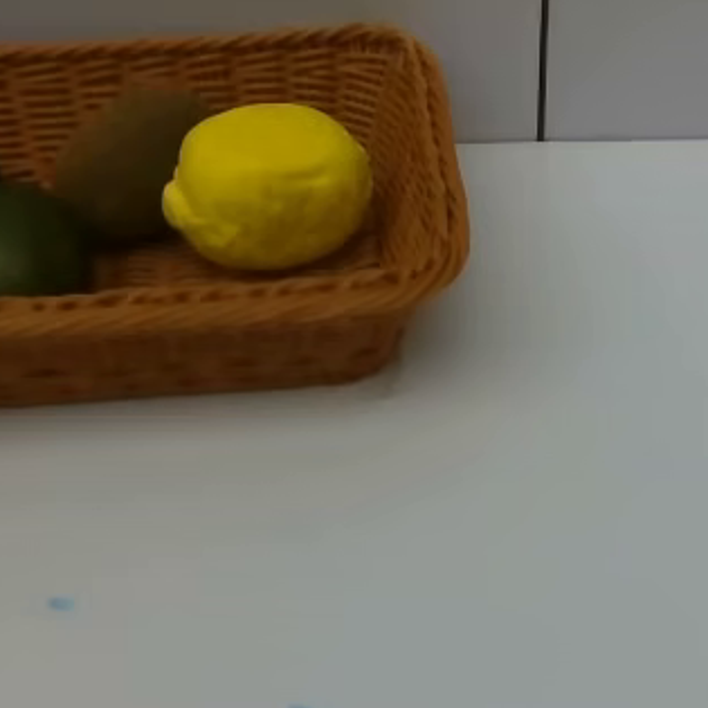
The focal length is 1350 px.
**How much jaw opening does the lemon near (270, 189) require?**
roughly 3.2 inches

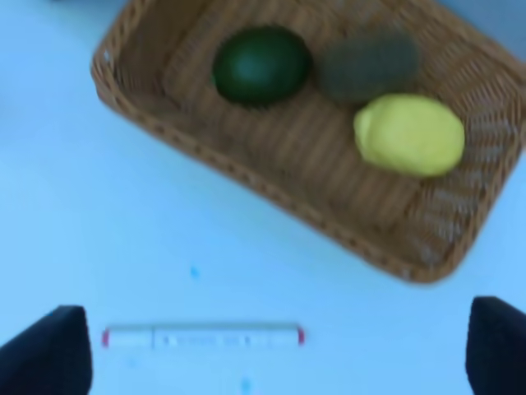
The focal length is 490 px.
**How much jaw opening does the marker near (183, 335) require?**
roughly 0.7 inches

